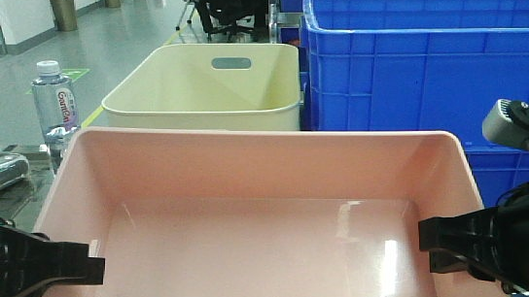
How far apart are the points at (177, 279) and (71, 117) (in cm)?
51.8
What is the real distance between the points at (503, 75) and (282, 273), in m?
0.38
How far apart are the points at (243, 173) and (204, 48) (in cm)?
53.0
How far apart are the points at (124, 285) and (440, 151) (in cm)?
30.3
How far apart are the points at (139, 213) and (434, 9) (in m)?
0.64
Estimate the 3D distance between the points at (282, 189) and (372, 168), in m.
0.09
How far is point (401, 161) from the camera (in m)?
0.44
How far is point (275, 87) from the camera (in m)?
0.93
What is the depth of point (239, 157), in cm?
42.4
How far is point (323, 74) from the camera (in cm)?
59.6
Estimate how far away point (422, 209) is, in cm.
47.6
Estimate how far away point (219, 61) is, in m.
0.90
